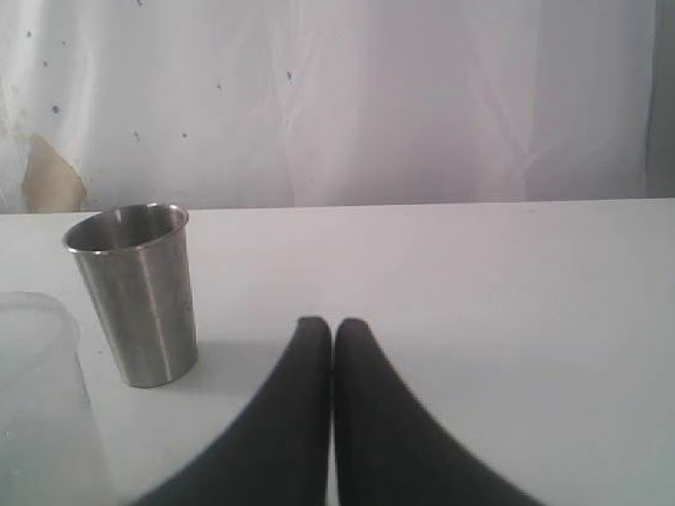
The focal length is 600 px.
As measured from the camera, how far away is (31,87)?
0.873 m

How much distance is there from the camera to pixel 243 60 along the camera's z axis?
2.550ft

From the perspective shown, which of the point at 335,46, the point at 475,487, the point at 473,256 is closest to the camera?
the point at 475,487

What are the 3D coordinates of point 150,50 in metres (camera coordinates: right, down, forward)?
(-0.254, -0.275, 0.802)

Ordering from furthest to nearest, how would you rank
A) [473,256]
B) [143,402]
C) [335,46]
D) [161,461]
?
[335,46] → [473,256] → [143,402] → [161,461]

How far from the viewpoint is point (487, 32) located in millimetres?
701

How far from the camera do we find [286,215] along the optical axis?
76.5cm

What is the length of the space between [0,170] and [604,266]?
0.895 m

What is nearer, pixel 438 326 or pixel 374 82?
pixel 438 326

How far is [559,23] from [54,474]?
663 millimetres

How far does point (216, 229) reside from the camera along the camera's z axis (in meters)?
0.740

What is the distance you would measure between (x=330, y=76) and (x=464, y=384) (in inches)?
19.01

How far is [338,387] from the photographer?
0.096m

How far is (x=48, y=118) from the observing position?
0.893 metres

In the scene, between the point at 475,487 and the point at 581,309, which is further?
the point at 581,309

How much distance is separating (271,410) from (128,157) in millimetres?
877

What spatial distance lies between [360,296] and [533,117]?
1.173 feet

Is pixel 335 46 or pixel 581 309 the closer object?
pixel 581 309

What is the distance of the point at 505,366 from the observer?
1.375ft

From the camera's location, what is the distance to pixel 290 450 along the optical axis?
0.074 m

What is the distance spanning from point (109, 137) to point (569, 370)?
2.387 feet

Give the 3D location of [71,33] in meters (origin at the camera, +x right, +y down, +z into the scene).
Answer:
(-0.370, -0.305, 0.817)

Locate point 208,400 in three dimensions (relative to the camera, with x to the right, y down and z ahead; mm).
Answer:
(-88, 101, 417)
